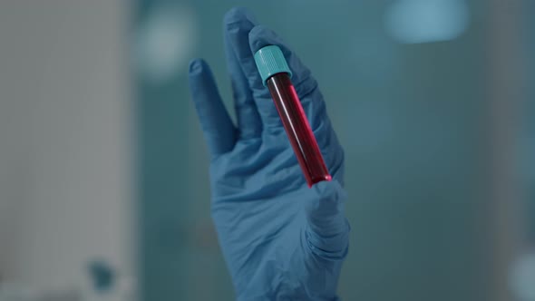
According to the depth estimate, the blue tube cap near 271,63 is 16.1 inches from the camera.
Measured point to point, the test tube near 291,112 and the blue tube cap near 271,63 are 1.4 inches apart.
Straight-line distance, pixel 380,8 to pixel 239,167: 8.4 inches.
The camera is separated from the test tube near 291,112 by 15.6 inches.
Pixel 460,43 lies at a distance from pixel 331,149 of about 7.7 inches.
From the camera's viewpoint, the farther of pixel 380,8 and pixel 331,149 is pixel 380,8.
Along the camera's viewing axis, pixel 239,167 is 20.0 inches out.
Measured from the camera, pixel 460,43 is 22.9 inches away.
